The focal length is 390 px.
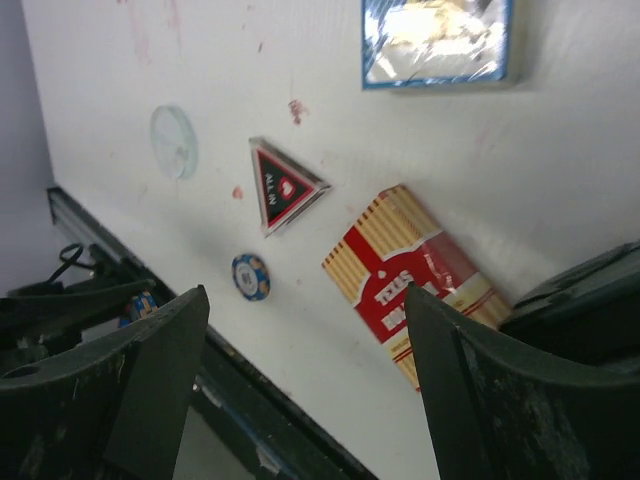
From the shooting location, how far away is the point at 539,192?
0.162 meters

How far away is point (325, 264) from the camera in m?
0.231

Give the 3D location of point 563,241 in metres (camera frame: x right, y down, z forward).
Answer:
(0.099, 0.000, 0.161)

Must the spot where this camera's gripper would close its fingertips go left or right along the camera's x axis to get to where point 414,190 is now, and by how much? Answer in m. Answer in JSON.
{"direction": "right", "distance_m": 0.053}

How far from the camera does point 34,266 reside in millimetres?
724

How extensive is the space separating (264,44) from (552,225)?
0.195m

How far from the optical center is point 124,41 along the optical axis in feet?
1.196

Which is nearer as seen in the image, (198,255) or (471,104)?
(471,104)

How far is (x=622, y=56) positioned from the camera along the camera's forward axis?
0.437 ft

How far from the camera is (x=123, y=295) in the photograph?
0.799ft

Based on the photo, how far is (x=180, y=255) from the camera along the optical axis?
1.324 ft

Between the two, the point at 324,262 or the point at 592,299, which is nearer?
the point at 592,299

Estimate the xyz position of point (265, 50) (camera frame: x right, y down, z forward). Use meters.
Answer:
(-0.036, -0.121, 0.246)

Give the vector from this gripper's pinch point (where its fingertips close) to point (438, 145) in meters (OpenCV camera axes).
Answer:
(0.061, -0.066, 0.037)

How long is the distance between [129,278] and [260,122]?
0.352 m

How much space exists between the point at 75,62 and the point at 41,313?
1.237 ft

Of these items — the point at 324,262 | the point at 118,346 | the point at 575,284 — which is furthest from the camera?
the point at 324,262

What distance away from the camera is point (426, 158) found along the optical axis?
19.2 cm

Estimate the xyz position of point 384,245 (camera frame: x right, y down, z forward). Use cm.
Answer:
(3.1, 0.2, 19.7)

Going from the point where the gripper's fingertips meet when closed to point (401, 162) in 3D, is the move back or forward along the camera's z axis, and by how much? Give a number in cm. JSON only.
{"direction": "forward", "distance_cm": 5.3}

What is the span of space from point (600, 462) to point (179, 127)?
1.117 ft

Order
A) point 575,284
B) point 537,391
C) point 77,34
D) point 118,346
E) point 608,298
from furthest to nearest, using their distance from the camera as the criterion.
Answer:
point 77,34
point 575,284
point 608,298
point 118,346
point 537,391

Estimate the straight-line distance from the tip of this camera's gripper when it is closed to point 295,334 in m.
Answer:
0.166

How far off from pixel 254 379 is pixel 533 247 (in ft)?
0.950

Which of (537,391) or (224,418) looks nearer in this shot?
(537,391)

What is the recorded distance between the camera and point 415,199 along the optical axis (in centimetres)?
20.0

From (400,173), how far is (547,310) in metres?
0.105
